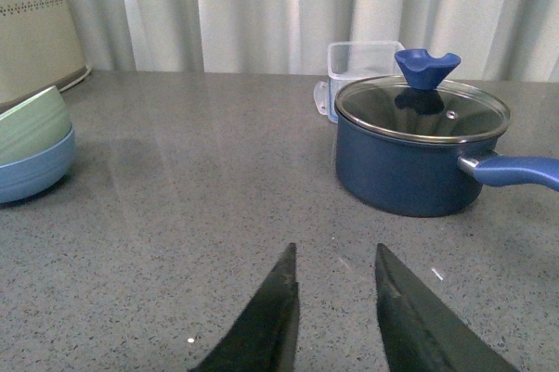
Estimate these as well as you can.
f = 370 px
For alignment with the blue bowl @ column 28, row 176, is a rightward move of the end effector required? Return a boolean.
False
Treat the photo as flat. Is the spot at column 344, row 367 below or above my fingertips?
Below
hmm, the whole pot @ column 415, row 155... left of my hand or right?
right
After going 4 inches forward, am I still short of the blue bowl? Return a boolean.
True
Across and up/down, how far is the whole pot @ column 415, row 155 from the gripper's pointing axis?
Right: 3.7 inches / down: 3.2 inches
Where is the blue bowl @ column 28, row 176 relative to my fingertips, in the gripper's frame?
Left: 10.7 inches / down: 4.6 inches / forward: 9.1 inches
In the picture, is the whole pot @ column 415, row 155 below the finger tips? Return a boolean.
False
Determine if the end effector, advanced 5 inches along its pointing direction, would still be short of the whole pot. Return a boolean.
True
